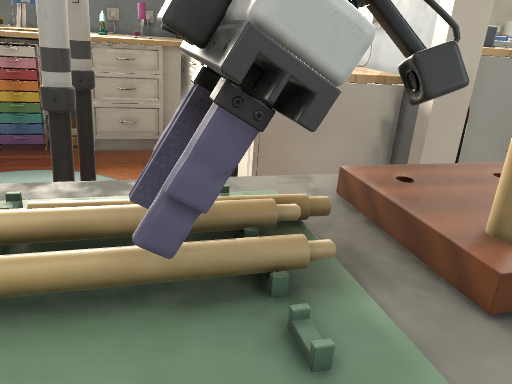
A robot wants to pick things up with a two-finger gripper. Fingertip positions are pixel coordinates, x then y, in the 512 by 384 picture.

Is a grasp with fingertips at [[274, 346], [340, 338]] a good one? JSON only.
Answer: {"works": true}

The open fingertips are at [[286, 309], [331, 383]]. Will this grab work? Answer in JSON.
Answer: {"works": true}

